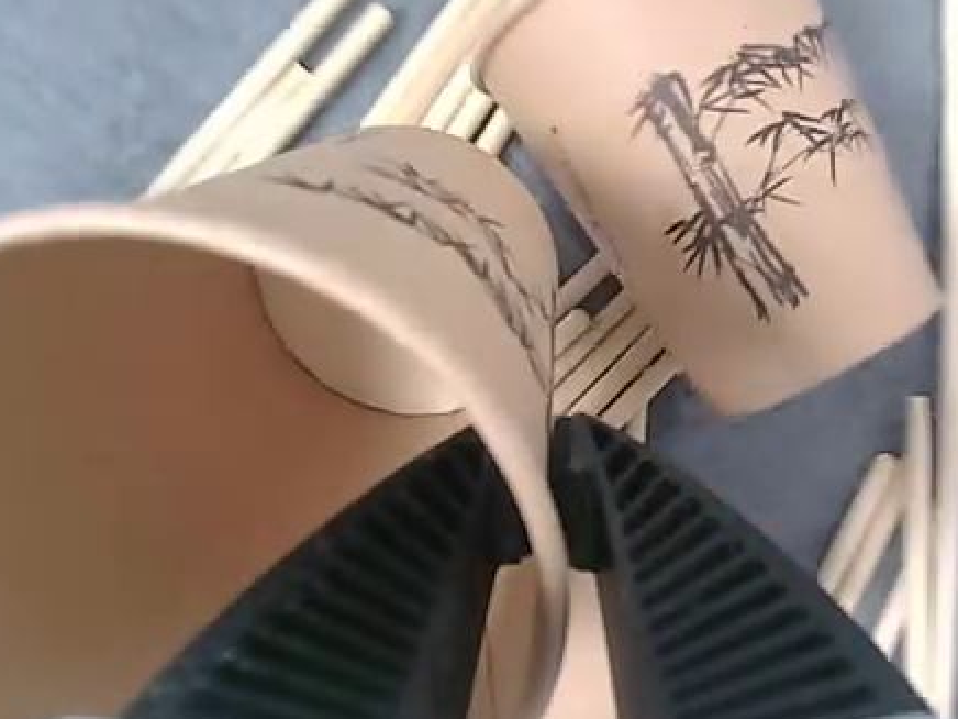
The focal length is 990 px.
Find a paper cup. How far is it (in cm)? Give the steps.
Pixel: (666, 75)
Opposite edges: (582, 221), (853, 86)
Size in the image = √((853 - 582)² + (221 - 86)²) = 303 px
Actual size ≈ 5.8 cm
Distance = focal length × actual size / size in the image = 990 × 5.8 / 303 = 19.0 cm
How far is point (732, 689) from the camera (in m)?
0.086
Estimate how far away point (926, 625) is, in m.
0.246
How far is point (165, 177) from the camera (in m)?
0.246
